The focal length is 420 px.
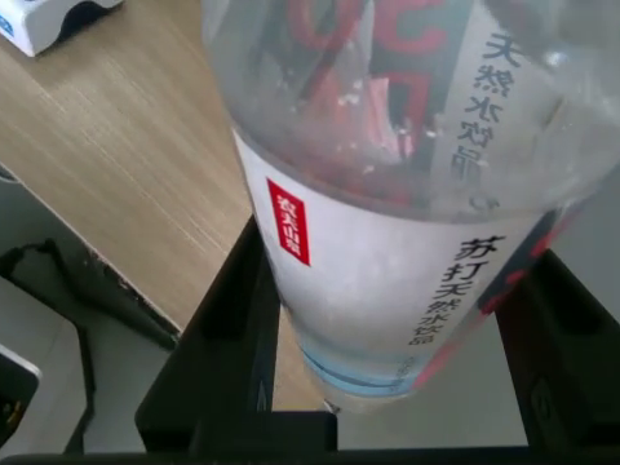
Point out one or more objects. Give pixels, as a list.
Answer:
- bottle [435,233]

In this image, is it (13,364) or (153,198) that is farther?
(13,364)

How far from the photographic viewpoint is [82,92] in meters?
0.397

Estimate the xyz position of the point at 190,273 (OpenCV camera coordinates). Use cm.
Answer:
(-10.9, 3.7, 39.8)

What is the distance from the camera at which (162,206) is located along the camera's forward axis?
40.1 cm

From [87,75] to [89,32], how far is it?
0.044 metres

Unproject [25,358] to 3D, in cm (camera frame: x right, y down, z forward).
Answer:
(-57.4, 25.5, 89.8)

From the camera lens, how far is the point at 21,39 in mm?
377

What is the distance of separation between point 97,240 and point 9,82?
156mm

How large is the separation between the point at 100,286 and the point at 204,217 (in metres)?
0.701

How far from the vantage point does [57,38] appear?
397 millimetres

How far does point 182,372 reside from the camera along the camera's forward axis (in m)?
0.073

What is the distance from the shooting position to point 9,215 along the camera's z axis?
96.3 centimetres

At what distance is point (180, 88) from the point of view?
16.90 inches

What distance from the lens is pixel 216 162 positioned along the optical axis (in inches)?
16.81

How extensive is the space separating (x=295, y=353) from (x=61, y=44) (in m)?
0.358

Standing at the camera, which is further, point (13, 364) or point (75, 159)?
point (13, 364)
